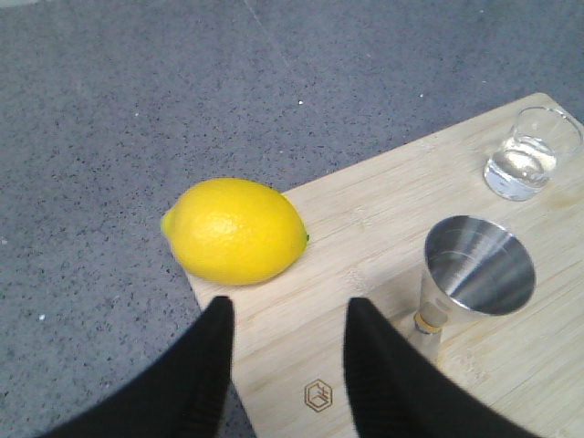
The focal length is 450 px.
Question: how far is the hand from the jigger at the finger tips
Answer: Around 0.128 metres.

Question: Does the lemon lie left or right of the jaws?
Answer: Left.

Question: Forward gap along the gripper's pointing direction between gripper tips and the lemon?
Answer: Around 0.138 metres.

